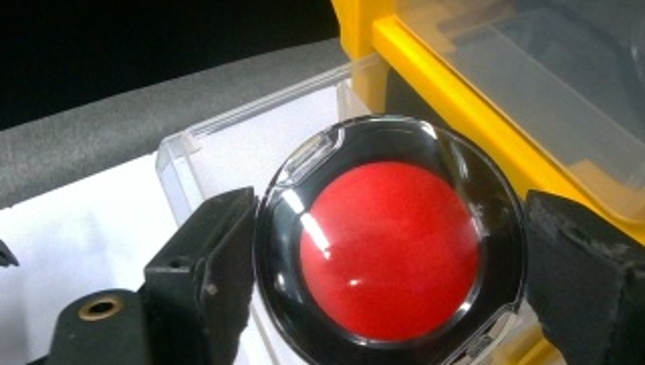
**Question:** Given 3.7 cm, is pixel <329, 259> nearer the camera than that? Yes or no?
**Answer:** No

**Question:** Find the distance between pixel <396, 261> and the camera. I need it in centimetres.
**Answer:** 8.2 cm

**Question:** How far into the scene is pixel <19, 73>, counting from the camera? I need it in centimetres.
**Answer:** 110.0 cm

